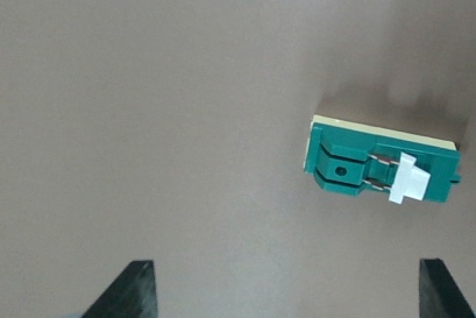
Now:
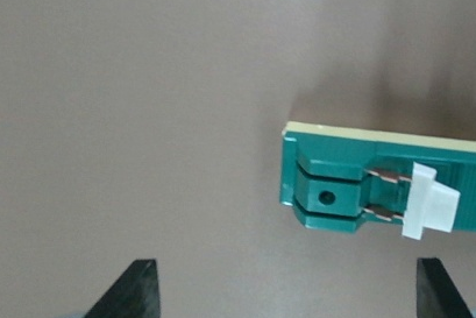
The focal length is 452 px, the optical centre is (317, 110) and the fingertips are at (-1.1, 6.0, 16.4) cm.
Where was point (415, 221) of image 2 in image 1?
[398, 192]
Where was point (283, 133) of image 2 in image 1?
[311, 123]
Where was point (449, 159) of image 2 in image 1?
[426, 151]
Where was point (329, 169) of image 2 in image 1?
[344, 152]
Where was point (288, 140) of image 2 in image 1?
[315, 128]
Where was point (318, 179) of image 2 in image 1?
[335, 158]
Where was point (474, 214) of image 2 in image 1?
[438, 190]
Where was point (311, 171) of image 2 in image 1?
[332, 152]
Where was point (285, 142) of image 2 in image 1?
[313, 130]
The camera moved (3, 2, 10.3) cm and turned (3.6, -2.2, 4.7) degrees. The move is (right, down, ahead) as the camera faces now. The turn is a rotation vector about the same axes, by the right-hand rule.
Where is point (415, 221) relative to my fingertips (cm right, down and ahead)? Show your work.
Match in image 1: (398, 192)
Lens distortion: small, but the point shifts too little to triangulate reliably
Depth by eye ≈ 22.9 cm
Right of the camera = (x - centre x) · depth / focal length = (415 - 317) · 22.9 / 452 = 5.0 cm
Down from the camera = (y - centre y) · depth / focal length = (221 - 110) · 22.9 / 452 = 5.6 cm
From the fingertips = (right, down, depth) - fingertips = (5.0, 5.6, 22.9) - (-1.1, 6.0, 16.4) = (6.1, -0.4, 6.5) cm
Between the fingers? no
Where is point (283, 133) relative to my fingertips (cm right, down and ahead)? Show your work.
Match in image 1: (311, 123)
Lens distortion: small
Without the rotation = (311, 123) rotated by (-3.6, 2.2, -4.7) degrees = (331, 151)
Shift in x = 331 - 283 = 48 px
Pixels from centre = 331 - 317 = 14 px
Depth = (focal length · move right - pixels from centre · move ahead) / shift = (452 · 3 - 14 · 10.3) / 48 = (1356 - 144.2) / 48 = 1211.8 / 48 = 25.2 cm
Right of the camera = (x - centre x) · depth / focal length = (283 - 317) · 25.2 / 452 = -1.9 cm
Down from the camera = (y - centre y) · depth / focal length = (133 - 110) · 25.2 / 452 = 1.3 cm
From the fingertips = (right, down, depth) - fingertips = (-1.9, 1.3, 25.2) - (-1.1, 6.0, 16.4) = (-0.8, -4.7, 8.8) cm
Between the fingers? no
